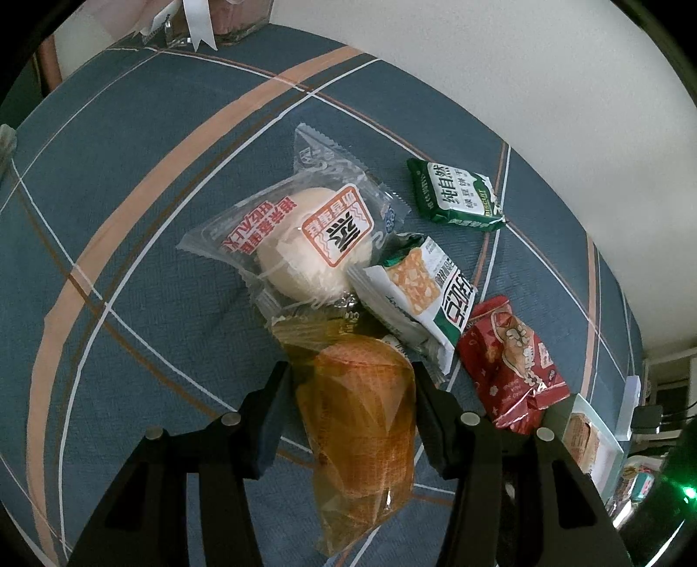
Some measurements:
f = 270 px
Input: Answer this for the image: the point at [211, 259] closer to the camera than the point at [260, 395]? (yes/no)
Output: no
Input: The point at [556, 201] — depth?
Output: 26.6 centimetres
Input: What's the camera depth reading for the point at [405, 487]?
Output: 9.1 centimetres
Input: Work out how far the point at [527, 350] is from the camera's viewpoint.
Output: 13.8 centimetres
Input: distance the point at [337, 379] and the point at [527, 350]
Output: 12.3 centimetres
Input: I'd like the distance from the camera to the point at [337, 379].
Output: 9.4 centimetres
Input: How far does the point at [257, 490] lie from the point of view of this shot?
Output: 10.9 centimetres
